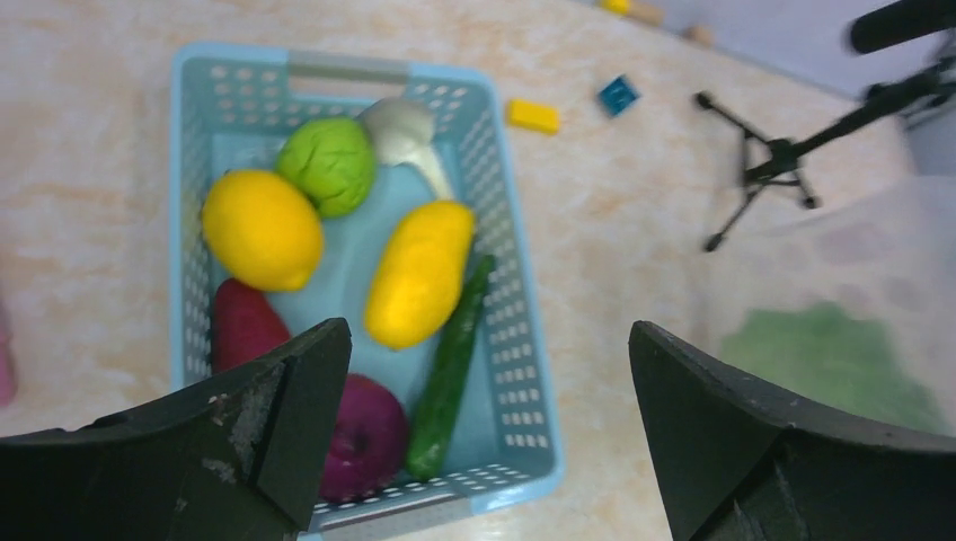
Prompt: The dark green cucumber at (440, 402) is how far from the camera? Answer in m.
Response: 0.340 metres.

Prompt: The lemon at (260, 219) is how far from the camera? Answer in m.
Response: 0.295 metres.

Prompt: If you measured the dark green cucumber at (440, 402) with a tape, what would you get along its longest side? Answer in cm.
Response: 16.2 centimetres.

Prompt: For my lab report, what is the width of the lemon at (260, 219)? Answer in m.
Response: 0.079 metres.

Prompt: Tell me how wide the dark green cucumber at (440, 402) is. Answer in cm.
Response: 2.6 centimetres.

